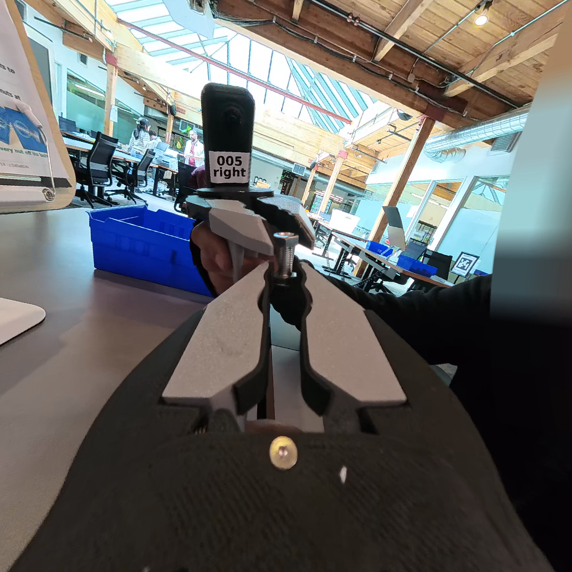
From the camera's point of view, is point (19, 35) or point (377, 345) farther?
point (19, 35)

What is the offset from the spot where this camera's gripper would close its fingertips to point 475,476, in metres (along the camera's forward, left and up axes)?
(-0.103, -0.040, -0.054)

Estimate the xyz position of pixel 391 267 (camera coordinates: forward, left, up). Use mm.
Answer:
(2372, -1038, 178)

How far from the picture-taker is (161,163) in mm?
4482

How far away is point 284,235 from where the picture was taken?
12.7 centimetres

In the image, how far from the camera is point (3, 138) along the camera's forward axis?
22.1 cm

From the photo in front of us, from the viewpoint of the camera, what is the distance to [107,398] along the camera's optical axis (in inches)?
8.94

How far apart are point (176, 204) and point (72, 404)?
140.30 inches

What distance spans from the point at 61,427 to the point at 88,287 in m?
0.25

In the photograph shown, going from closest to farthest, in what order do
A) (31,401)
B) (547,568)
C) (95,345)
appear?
(547,568)
(31,401)
(95,345)

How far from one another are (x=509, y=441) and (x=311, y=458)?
1.350 ft

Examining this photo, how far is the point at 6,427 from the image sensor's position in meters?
0.18

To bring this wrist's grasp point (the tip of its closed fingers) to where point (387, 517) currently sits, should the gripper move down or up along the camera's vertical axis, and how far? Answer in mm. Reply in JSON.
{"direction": "down", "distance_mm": 55}

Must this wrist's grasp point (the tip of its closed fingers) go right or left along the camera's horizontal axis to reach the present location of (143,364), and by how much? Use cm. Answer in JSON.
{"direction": "left", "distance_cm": 4.3}

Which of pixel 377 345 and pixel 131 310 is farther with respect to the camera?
pixel 131 310

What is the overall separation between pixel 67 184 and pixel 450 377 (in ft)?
2.59

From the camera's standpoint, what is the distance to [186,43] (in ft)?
16.23

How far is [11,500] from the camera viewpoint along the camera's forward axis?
0.15 metres

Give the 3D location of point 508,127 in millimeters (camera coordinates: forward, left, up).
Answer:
(3140, -2918, 2068)

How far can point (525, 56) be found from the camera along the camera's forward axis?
8.307 feet

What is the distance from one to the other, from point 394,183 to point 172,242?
4.64m

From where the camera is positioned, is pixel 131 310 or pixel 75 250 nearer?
pixel 131 310

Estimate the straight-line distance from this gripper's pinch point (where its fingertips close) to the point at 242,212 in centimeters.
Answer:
4.0

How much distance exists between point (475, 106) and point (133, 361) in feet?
17.74

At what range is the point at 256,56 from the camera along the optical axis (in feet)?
15.71

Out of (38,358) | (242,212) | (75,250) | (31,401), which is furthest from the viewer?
(75,250)

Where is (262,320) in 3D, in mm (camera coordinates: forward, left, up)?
(89, 9, -13)
